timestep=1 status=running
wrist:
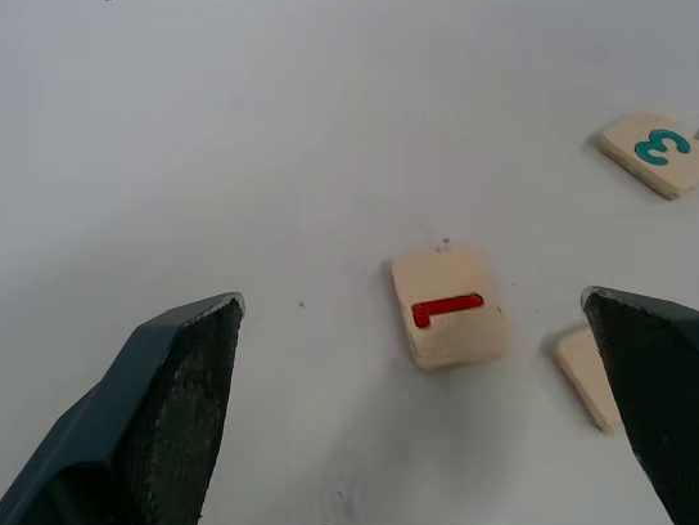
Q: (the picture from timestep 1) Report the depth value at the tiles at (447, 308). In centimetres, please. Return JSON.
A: {"answer_cm": 14.5}
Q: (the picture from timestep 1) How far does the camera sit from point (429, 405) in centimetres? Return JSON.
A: {"answer_cm": 13.1}
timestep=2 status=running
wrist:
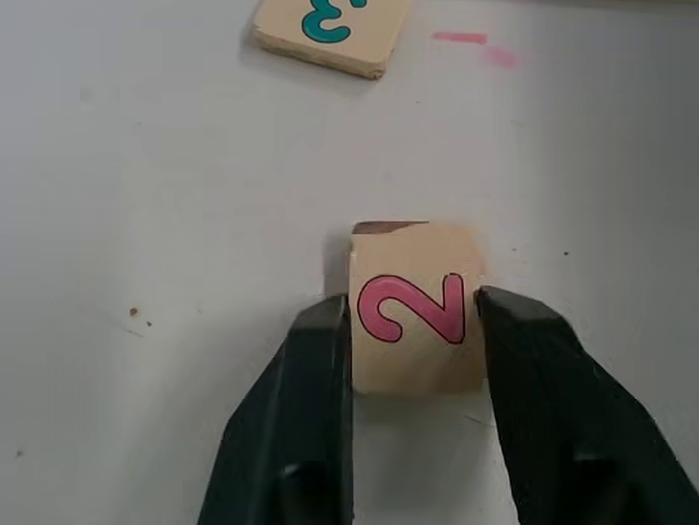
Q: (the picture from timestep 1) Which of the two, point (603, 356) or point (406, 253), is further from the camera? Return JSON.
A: {"answer": "point (406, 253)"}
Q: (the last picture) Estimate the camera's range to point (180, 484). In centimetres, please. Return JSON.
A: {"answer_cm": 9.4}
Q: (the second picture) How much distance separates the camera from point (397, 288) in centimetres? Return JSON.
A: {"answer_cm": 9.9}
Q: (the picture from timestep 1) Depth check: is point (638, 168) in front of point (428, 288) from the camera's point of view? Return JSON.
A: {"answer": false}
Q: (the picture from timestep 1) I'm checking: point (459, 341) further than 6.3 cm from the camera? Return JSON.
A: {"answer": true}
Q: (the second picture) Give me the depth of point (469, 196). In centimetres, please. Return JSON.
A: {"answer_cm": 11.5}
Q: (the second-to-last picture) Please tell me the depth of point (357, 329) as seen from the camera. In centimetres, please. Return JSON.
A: {"answer_cm": 14.4}
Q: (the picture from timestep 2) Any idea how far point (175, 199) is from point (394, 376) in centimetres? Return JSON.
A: {"answer_cm": 6.2}
